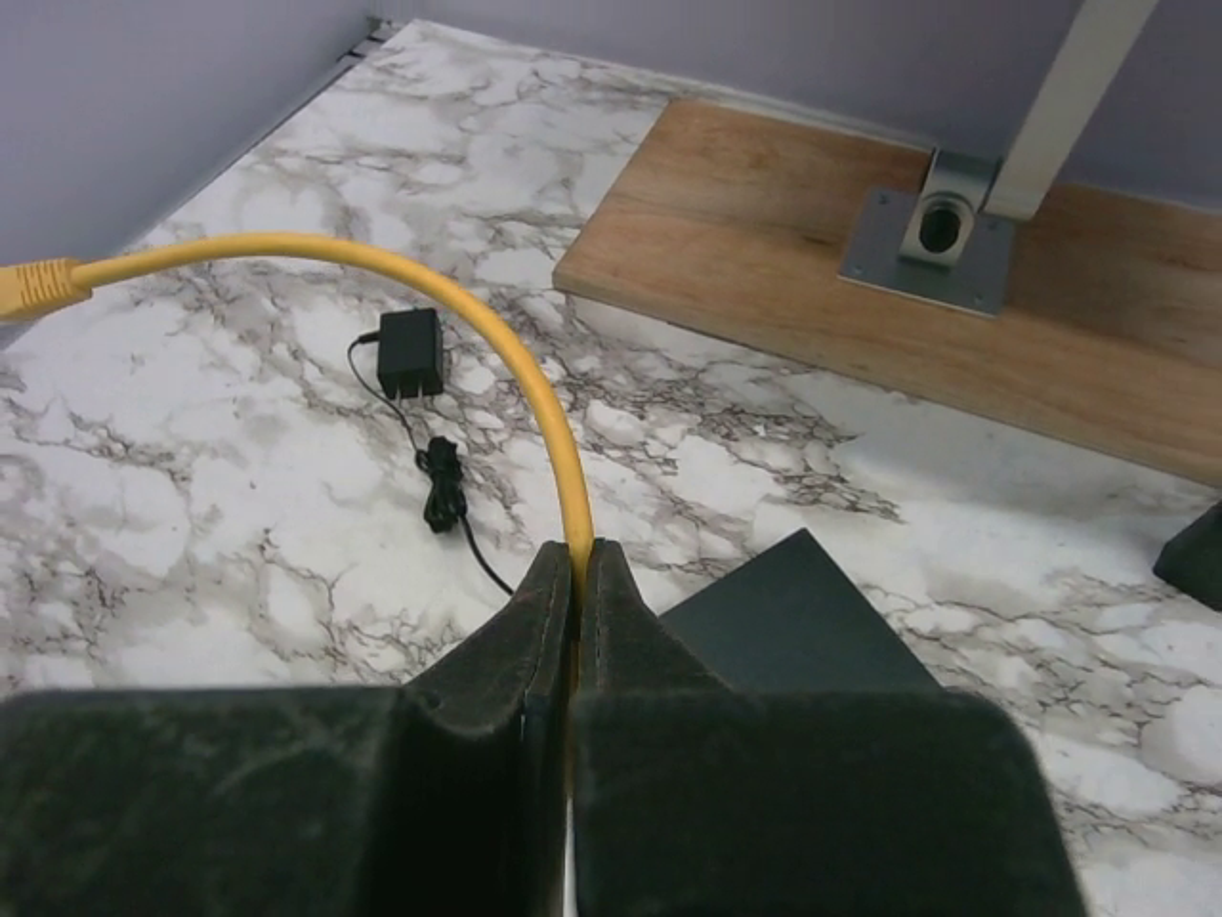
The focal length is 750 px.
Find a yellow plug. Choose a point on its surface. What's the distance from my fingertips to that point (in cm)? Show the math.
Where the fingertips would meet: pixel (585, 562), depth ~ 14.9 cm
Yellow plug: pixel (35, 287), depth ~ 19.7 cm
Ahead = object depth - fingertip depth = 19.7 - 14.9 = 4.8 cm
Right of the fingertips ~ -14.8 cm
Down from the fingertips ~ -6.6 cm
Straight-line distance = sqrt(ahead**2 + right**2 + down**2) = sqrt(4.8**2 + (-14.8)**2 + (-6.6)**2) = 16.9 cm
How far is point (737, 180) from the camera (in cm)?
53.4
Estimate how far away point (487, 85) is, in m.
0.63
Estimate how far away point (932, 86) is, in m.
0.55
